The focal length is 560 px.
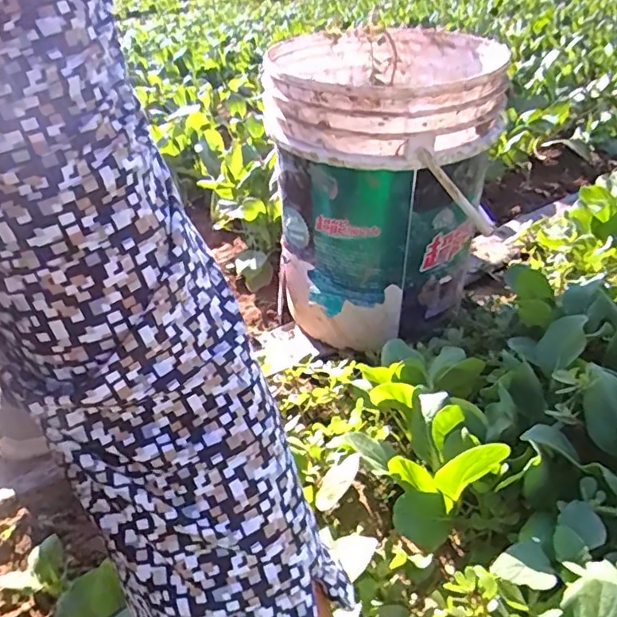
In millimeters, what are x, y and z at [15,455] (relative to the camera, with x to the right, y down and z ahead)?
(-329, 165, 624)

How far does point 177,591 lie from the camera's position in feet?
0.744

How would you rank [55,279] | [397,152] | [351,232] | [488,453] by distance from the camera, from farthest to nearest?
[351,232] → [397,152] → [488,453] → [55,279]

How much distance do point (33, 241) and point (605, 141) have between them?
1.538 meters

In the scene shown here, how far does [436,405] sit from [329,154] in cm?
28.9

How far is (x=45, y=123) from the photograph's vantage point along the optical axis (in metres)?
0.193

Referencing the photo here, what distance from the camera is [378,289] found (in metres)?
0.703

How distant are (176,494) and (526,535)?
27.1 centimetres

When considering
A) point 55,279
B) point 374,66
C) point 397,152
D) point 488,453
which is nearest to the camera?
point 55,279

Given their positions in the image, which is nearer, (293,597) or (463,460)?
(293,597)

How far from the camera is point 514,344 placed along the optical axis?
0.609 m

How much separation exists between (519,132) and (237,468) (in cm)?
120.3

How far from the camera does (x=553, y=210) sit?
3.682ft

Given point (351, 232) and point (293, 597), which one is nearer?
point (293, 597)

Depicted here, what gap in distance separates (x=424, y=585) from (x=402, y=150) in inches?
16.30

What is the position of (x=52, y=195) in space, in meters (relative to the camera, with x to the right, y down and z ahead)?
(-0.090, -0.040, 0.195)

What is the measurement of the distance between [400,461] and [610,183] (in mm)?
708

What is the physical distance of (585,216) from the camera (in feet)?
2.654

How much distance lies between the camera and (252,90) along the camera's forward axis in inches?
78.76

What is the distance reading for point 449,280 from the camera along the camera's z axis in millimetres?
738

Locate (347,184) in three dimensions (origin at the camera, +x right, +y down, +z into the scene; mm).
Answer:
(44, -140, 629)

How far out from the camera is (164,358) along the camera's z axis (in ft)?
0.729

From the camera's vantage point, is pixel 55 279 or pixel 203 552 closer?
pixel 55 279
